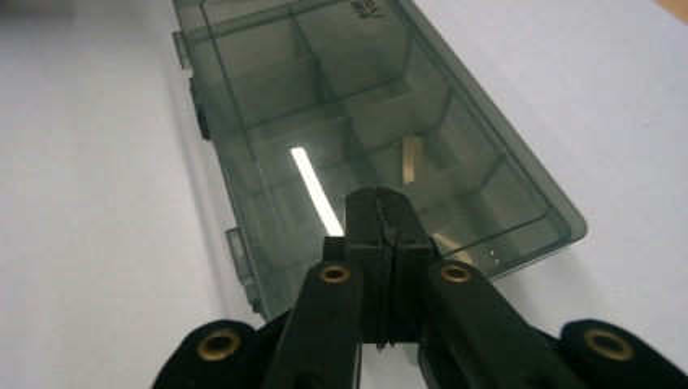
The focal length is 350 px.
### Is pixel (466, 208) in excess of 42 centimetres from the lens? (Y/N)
N.

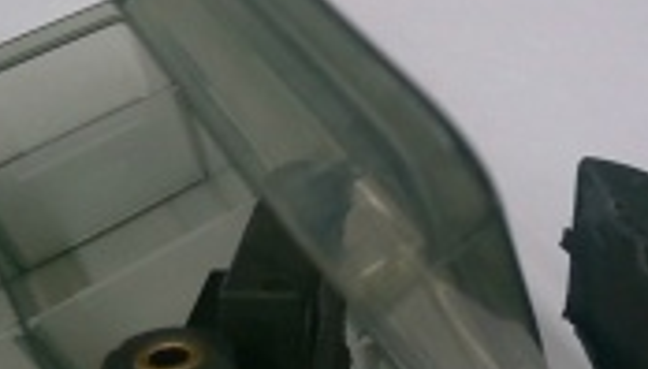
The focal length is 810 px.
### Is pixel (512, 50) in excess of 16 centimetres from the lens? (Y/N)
Y.

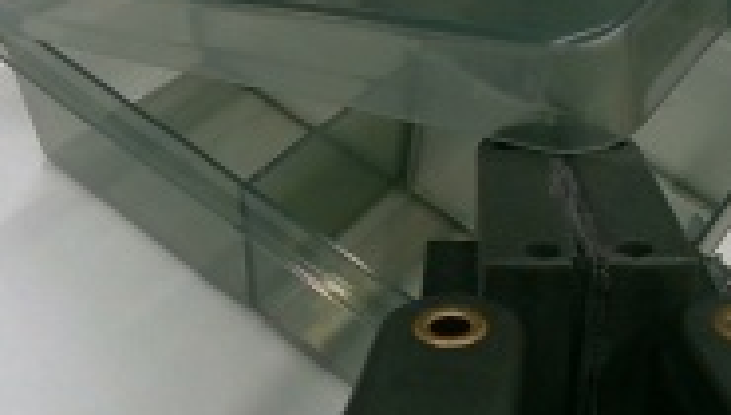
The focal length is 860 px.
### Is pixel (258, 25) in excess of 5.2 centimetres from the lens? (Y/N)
Y.

